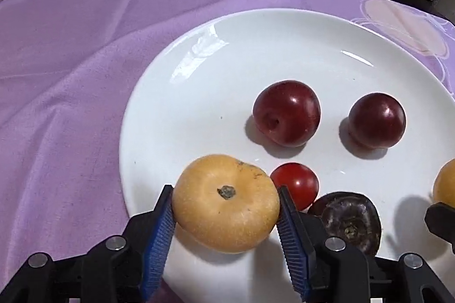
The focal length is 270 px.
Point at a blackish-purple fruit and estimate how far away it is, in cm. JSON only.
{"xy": [351, 219], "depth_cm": 12.3}
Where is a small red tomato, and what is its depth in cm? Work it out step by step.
Location: (296, 183)
Edge pixels: (281, 164), (314, 200)
Size in pixels = sqrt((314 - 281)^2 + (200 - 164)^2) = 49 px
True size: about 2.6 cm
Distance from the camera = focal length * true size / size in pixels = 270 * 2.6 / 49 = 14.3 cm
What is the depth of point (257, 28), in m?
0.223
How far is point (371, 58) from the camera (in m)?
0.221
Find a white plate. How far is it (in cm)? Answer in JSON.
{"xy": [268, 43], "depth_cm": 22.5}
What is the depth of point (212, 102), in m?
0.191
